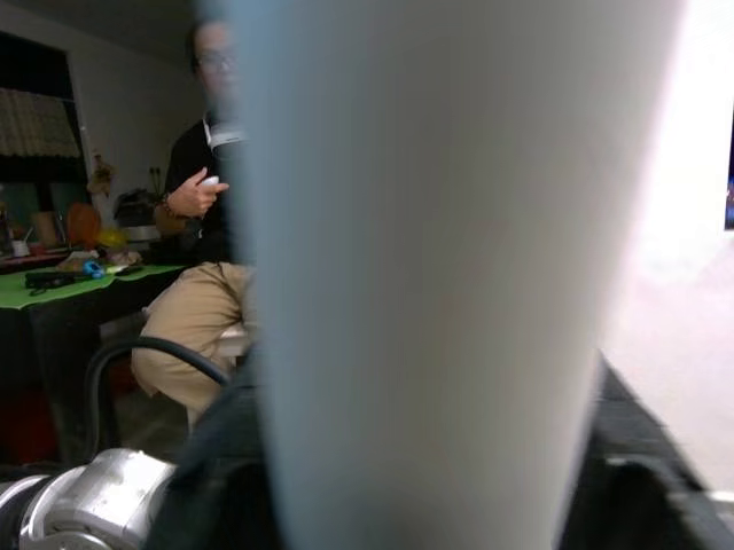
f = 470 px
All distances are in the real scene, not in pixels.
Straight-line distance, the point at (x=506, y=71) to the point at (x=440, y=488): 2.1 in.
Straight-line distance, the point at (x=340, y=369) to the point at (x=117, y=532): 10.3 in.
Straight-line distance, the point at (x=439, y=83) to the point at (x=312, y=220): 0.9 in.
